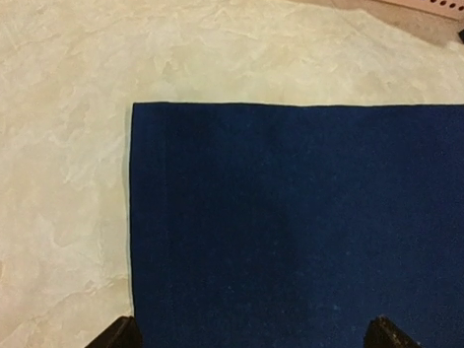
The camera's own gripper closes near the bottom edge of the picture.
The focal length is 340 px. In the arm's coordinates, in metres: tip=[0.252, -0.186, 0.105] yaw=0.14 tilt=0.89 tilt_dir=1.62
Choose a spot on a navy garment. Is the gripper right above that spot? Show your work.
Navy garment: at (288, 225)
Where the gripper would land: (233, 327)
Error right in the picture: about 0.033 m
Error up in the picture: about 0.065 m
Picture right, in the arm's axes = (cos(yaw), sin(yaw)) = (cos(0.14), sin(0.14)) = (0.990, 0.140)
Picture up, in the arm's axes = (-sin(yaw), cos(yaw)) = (-0.140, 0.990)
Move = error right * picture right + error up * picture up = 0.033 * (0.990, 0.140) + 0.065 * (-0.140, 0.990) = (0.024, 0.069) m
Target = tip + move = (0.252, -0.186) + (0.024, 0.069) = (0.276, -0.117) m
Distance to move = sqrt(0.024^2 + 0.069^2) = 0.073 m
Lined up (within 0.02 m)? 0.073 >= 0.02, so no
